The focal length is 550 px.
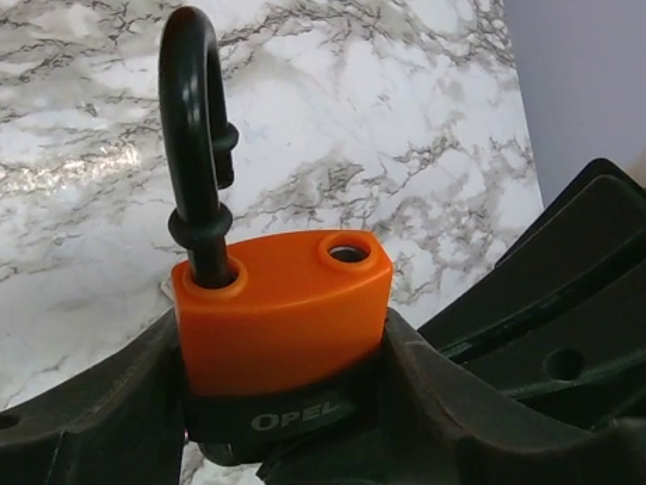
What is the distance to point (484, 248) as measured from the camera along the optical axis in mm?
539

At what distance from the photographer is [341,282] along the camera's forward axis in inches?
4.41

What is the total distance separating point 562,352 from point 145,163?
0.765 feet

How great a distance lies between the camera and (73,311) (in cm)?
26.3

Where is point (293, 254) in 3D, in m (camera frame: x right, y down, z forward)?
(-0.006, 0.003, 0.118)

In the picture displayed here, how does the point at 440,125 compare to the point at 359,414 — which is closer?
the point at 359,414

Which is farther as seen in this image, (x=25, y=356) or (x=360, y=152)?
(x=360, y=152)

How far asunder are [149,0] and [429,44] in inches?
10.86

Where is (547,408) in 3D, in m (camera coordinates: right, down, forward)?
(0.060, 0.045, 0.148)

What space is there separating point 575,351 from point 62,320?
224 millimetres

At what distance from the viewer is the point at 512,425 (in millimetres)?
74

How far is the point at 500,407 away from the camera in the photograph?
0.272 ft

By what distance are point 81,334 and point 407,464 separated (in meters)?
0.21

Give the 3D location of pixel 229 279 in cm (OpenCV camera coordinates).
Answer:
(-1.9, 0.7, 10.9)

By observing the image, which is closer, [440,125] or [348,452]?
[348,452]

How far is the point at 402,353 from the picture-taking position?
0.366 feet

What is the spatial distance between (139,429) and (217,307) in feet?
0.09

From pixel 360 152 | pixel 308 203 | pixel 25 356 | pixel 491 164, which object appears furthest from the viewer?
pixel 491 164

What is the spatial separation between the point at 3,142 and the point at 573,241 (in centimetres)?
24.1

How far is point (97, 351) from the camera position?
27.0cm

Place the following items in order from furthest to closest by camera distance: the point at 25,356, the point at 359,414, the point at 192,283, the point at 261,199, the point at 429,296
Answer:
the point at 429,296, the point at 261,199, the point at 25,356, the point at 359,414, the point at 192,283

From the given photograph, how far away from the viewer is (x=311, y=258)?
0.384ft

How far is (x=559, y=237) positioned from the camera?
15.4 cm
